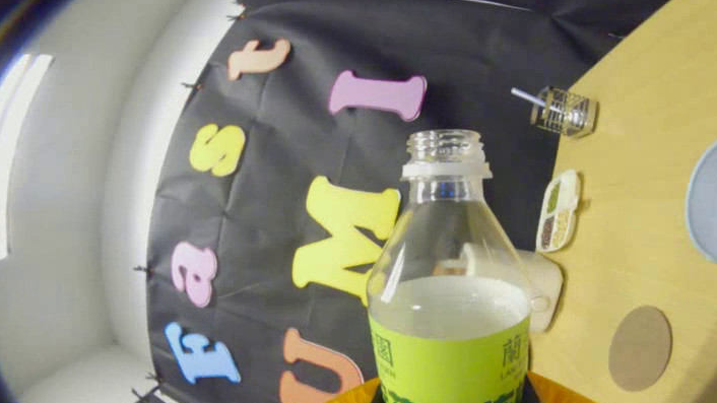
What's the camera-distance offset of pixel (339, 35) beyond pixel (493, 332)? -> roughly 88.0 centimeters
What's the camera-distance offset of pixel (265, 357) beyond pixel (569, 269)? -> roughly 44.3 centimeters
What's the camera-distance offset of pixel (205, 389) beyond pixel (647, 47)? -> roughly 66.4 centimeters
Please verify whether the lens is less than 32 centimeters from pixel (552, 330). -> no
Judging from the image, how far is pixel (552, 330) from pixel (647, 47)? -> roughly 62.0 centimeters
